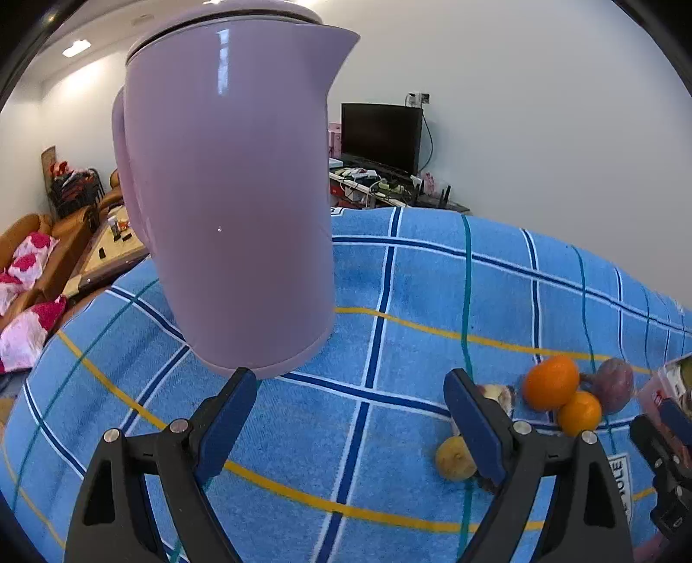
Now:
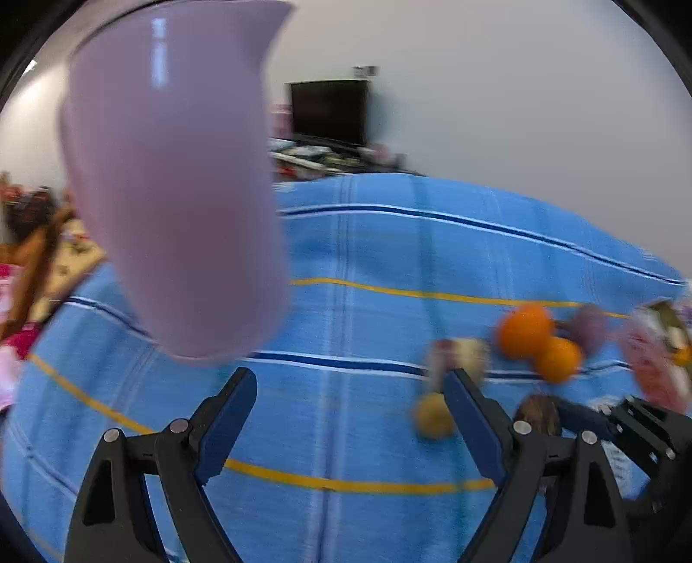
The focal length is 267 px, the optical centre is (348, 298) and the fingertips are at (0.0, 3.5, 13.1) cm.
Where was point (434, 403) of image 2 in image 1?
[455, 445]
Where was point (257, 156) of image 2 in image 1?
[317, 179]
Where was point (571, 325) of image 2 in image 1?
[597, 379]
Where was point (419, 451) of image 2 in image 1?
[434, 490]
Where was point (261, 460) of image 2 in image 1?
[279, 477]
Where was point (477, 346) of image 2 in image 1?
[505, 394]
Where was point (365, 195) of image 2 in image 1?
[415, 230]
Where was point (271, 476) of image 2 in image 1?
[286, 493]
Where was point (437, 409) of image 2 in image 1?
[457, 451]
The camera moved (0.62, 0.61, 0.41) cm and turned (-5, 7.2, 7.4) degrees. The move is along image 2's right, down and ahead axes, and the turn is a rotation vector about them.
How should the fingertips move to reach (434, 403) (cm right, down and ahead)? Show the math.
Match in image 1: (455, 445)
Lens distortion: too large to triangulate
Depth ≈ 13.5 cm
Right of the camera ≈ 4.8 cm
Down from the camera ≈ 5.8 cm
From the fingertips = (right, down, depth) - fingertips = (4.8, 5.8, 13.5) - (0.0, 3.5, 13.1) = (4.8, 2.3, 0.4) cm
Between the fingers? no
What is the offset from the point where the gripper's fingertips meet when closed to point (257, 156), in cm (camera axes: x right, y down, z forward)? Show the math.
Match in image 1: (317, 179)
Lens distortion: too large to triangulate
Depth ≈ 11.9 cm
Right of the camera ≈ -4.7 cm
Down from the camera ≈ -7.4 cm
From the fingertips = (right, down, depth) - fingertips = (-4.7, -7.4, 11.9) - (0.0, 3.5, 13.1) = (-4.7, -10.9, -1.2) cm
Between the fingers? no
